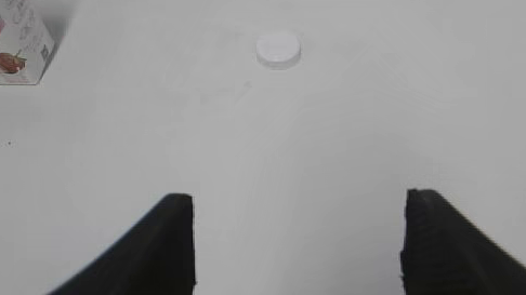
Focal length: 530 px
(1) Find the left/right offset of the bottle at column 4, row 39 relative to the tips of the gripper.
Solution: Maybe 0.220 m left.
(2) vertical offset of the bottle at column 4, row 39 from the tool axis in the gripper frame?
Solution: The gripper should go 0.040 m down.
